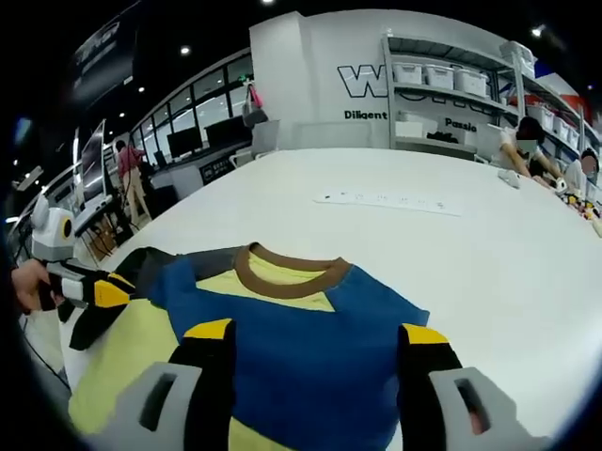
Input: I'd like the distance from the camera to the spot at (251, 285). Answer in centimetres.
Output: Roughly 20.8 centimetres from the viewpoint.
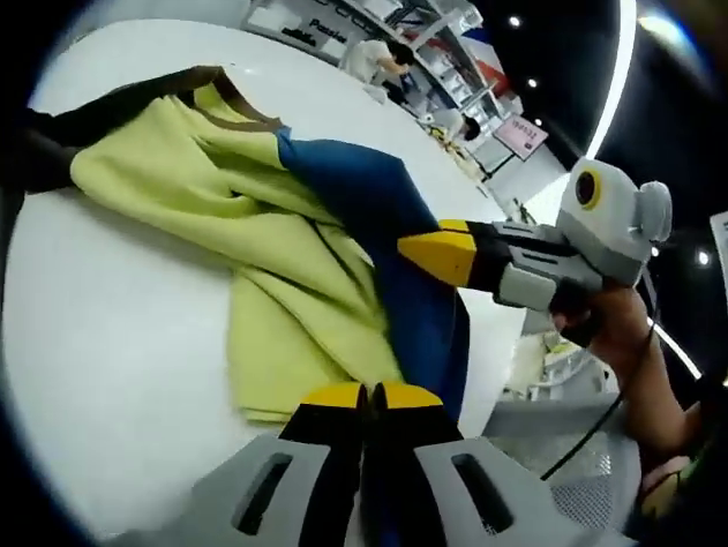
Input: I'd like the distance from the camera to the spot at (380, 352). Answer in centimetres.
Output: Roughly 13.7 centimetres from the viewpoint.
